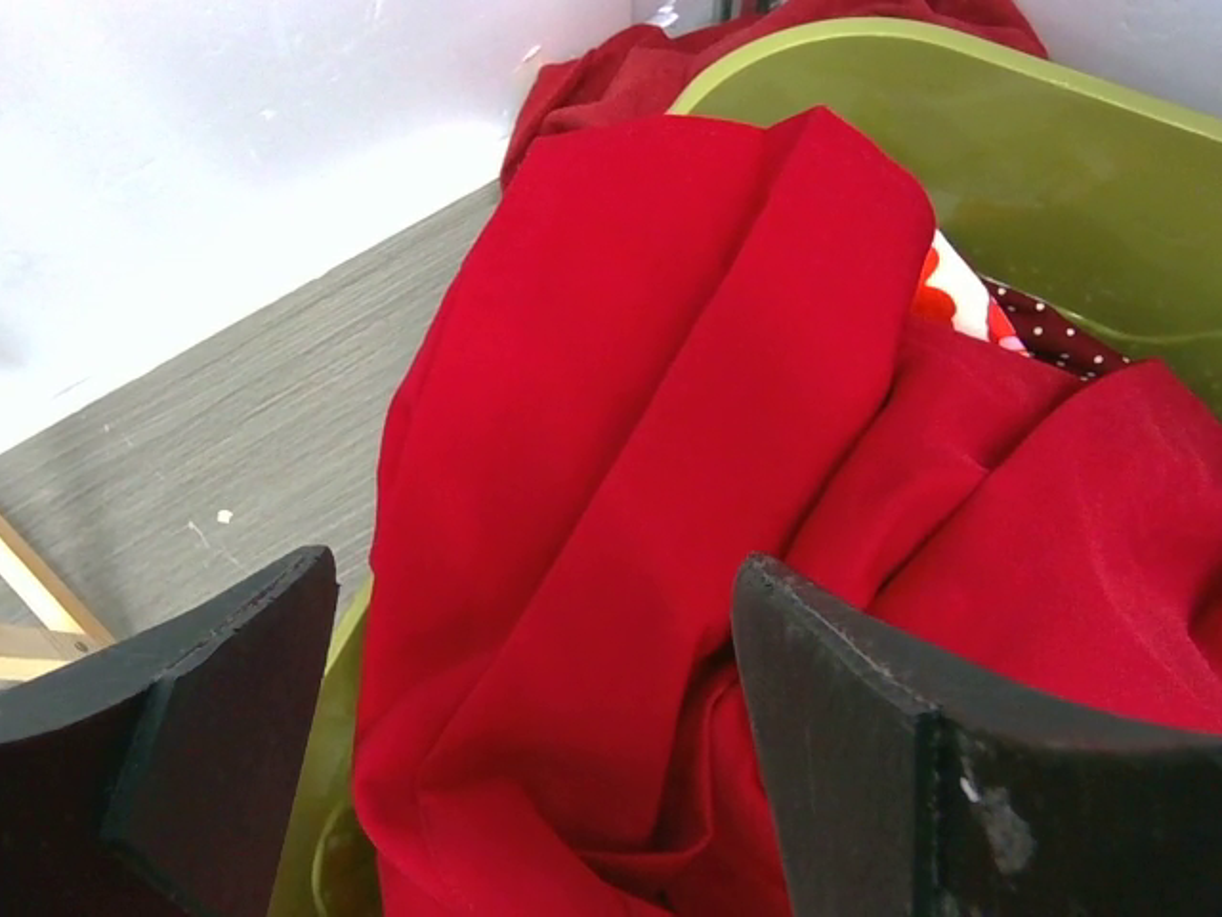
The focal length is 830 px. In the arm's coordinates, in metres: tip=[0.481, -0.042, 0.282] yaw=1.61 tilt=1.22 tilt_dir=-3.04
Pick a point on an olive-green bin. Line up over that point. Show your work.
Olive-green bin: at (1175, 224)
Where the gripper would land: (572, 623)
Offset right in the image ~ 0.207 m
Offset up in the image ~ 0.143 m
Image right, in the arm's axes = (cos(yaw), sin(yaw)) = (cos(1.61), sin(1.61)) = (-0.039, 0.999)
Image up, in the arm's axes = (-sin(yaw), cos(yaw)) = (-0.999, -0.039)
Move = offset right * image right + offset up * image up = 0.207 * (-0.039, 0.999) + 0.143 * (-0.999, -0.039) = (-0.151, 0.201) m
New position = tip + move = (0.481, -0.042) + (-0.151, 0.201) = (0.330, 0.159) m
Distance to move = sqrt((-0.151)**2 + 0.201**2) = 0.251 m
Lined up before moving (within 0.02 m)? 0.251 >= 0.02, so no
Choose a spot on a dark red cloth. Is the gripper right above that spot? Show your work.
Dark red cloth: at (686, 402)
Where the gripper would land: (572, 623)
Offset right in the image ~ 0.032 m
Offset up in the image ~ 0.058 m
Image right, in the arm's axes = (cos(yaw), sin(yaw)) = (cos(1.61), sin(1.61)) = (-0.039, 0.999)
Image up, in the arm's axes = (-sin(yaw), cos(yaw)) = (-0.999, -0.039)
Move = offset right * image right + offset up * image up = 0.032 * (-0.039, 0.999) + 0.058 * (-0.999, -0.039) = (-0.059, 0.030) m
New position = tip + move = (0.481, -0.042) + (-0.059, 0.030) = (0.422, -0.012) m
Distance to move = sqrt((-0.059)**2 + 0.030**2) = 0.066 m
Lined up (within 0.02 m)? 0.066 >= 0.02, so no
